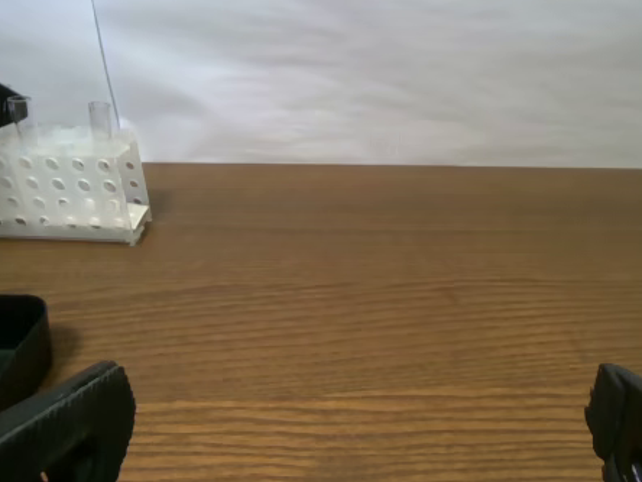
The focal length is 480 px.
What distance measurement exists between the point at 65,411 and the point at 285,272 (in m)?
0.344

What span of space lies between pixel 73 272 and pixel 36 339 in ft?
0.442

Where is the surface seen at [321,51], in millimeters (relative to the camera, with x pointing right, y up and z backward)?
(2, 224, -564)

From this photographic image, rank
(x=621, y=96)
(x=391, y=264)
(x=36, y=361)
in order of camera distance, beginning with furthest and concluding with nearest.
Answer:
1. (x=621, y=96)
2. (x=391, y=264)
3. (x=36, y=361)

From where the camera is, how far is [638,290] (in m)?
0.408

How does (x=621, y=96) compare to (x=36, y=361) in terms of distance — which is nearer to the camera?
(x=36, y=361)

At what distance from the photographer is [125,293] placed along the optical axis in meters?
0.400

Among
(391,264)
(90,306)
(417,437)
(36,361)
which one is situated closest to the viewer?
(417,437)

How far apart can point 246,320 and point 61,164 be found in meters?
0.215

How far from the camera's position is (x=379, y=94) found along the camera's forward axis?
23.36 inches

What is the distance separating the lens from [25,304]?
1.081 ft

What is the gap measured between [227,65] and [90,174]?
0.731 feet

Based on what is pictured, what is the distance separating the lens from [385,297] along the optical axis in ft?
1.305

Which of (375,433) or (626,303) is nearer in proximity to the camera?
(375,433)

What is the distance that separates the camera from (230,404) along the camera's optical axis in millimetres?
305

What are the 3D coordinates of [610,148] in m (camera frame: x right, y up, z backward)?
(0.412, 0.132, -0.639)

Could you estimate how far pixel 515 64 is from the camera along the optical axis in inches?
22.68

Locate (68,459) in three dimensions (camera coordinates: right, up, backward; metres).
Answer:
(-0.044, -0.038, -0.085)

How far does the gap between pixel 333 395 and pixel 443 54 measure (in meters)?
0.441

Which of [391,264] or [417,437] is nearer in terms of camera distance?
[417,437]

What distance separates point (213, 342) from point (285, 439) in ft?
0.328

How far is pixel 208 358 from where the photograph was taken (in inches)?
13.32

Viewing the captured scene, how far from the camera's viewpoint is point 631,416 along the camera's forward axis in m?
0.078
